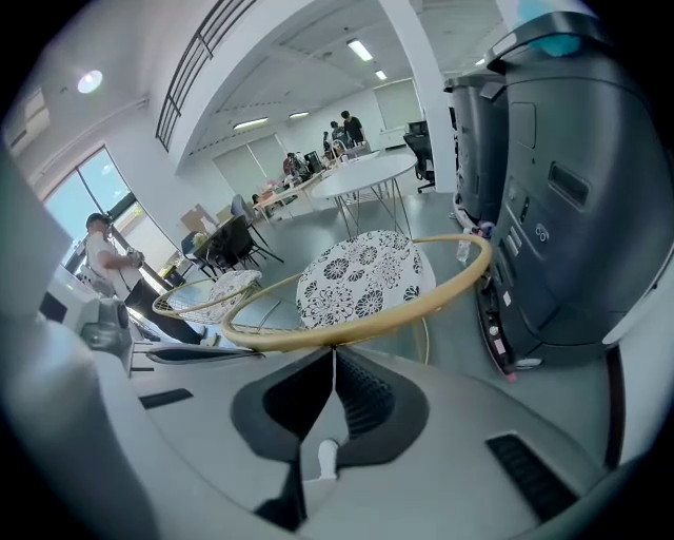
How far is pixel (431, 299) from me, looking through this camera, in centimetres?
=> 10.6cm
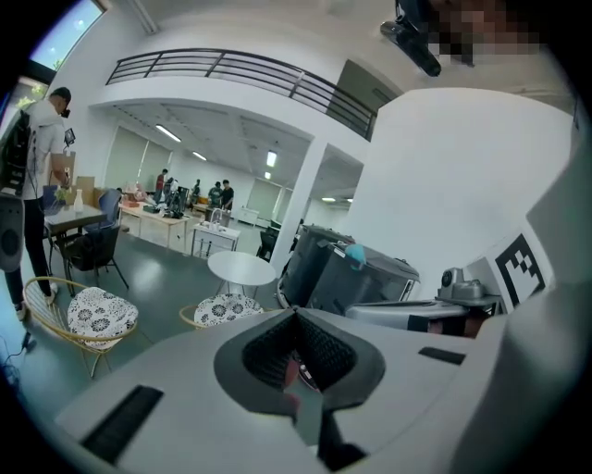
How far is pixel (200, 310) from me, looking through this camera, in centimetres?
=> 65.3cm
